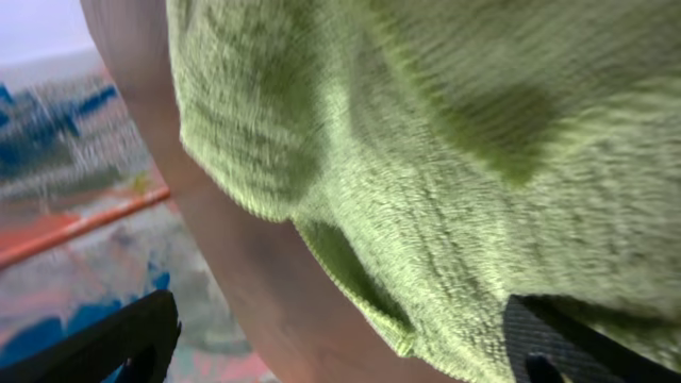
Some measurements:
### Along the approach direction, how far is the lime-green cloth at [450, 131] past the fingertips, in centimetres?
Around 1.3 centimeters

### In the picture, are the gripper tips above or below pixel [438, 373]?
Above

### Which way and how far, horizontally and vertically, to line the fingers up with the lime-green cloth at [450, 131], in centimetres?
Right 2.8 centimeters / up 4.9 centimeters

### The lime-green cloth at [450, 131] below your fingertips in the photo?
No

